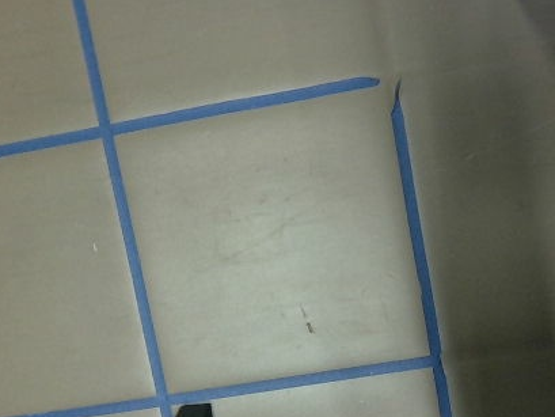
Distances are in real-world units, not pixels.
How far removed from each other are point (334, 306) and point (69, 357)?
23.6cm

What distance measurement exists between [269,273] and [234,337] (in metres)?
0.063

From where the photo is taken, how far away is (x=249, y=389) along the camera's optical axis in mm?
541

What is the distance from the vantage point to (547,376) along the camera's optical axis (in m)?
0.495

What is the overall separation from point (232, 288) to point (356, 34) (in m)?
0.232

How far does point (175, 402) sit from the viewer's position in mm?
553

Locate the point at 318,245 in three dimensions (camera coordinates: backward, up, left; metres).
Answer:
(-0.518, -0.030, -0.034)

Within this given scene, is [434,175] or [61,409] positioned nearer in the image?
[434,175]

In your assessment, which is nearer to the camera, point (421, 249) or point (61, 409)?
point (421, 249)

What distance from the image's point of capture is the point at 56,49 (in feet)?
1.772

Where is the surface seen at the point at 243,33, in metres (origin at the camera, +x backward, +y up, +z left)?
(-0.513, 0.141, 0.027)

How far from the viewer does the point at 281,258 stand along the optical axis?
52.5cm

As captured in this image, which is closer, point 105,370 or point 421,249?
point 421,249

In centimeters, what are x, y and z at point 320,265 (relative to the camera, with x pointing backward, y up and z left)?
(-51.9, -4.7, -3.6)

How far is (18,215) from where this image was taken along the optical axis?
1.837ft

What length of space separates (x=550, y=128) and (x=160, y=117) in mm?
315

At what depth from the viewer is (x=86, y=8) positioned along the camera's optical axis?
53.3 centimetres

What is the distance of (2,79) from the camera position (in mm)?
550

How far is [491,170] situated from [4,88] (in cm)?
40.8

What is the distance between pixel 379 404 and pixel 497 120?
0.254m

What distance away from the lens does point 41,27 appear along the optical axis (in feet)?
1.773
